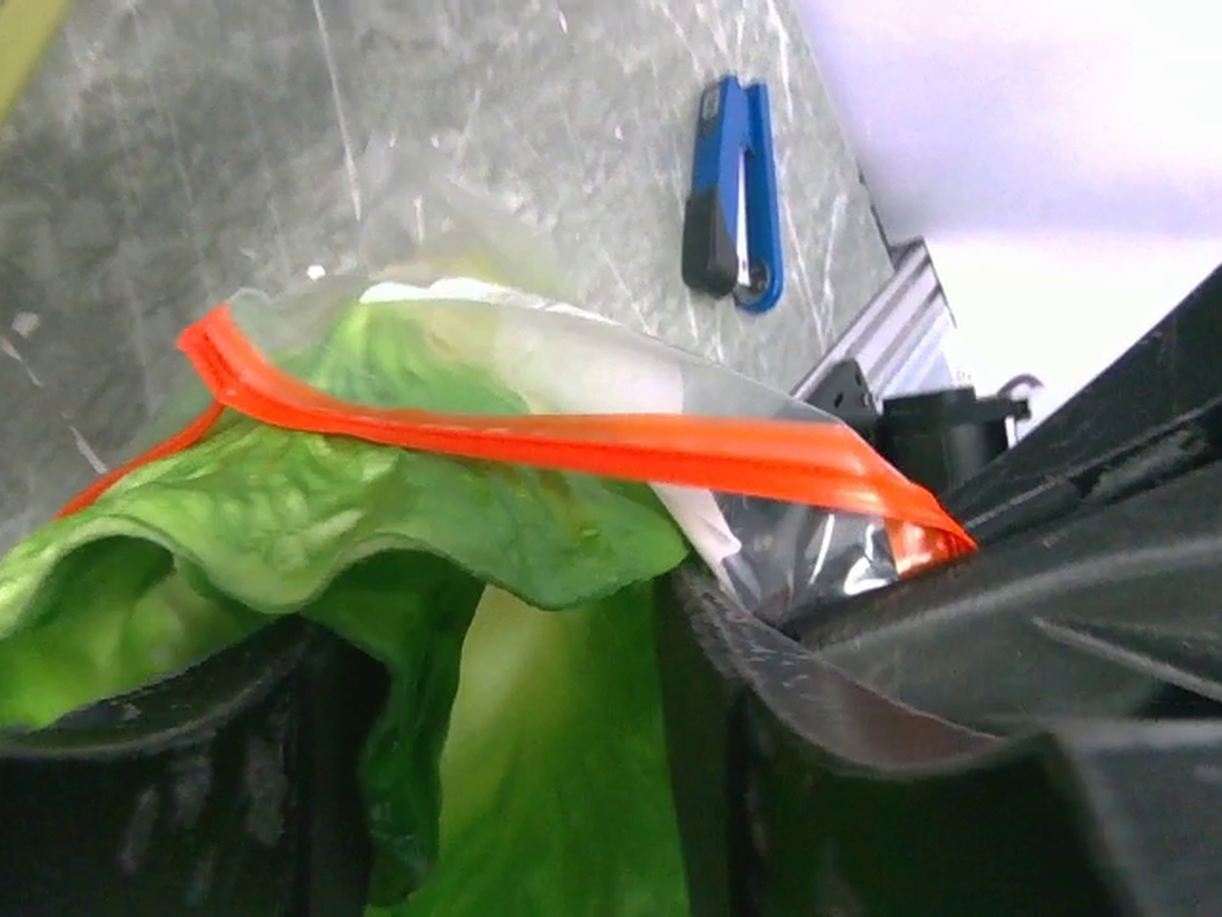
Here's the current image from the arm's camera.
Weighing the lettuce @ column 312, row 516 against the tabletop @ column 331, row 153 for camera distance, the nearer is the lettuce.
From one end to the other, the blue-handled clip @ column 732, row 191 is roughly 14.7 cm.
From the camera's viewpoint, the closer of the zipper @ column 560, row 444 and the blue-handled clip @ column 732, row 191 is the zipper.
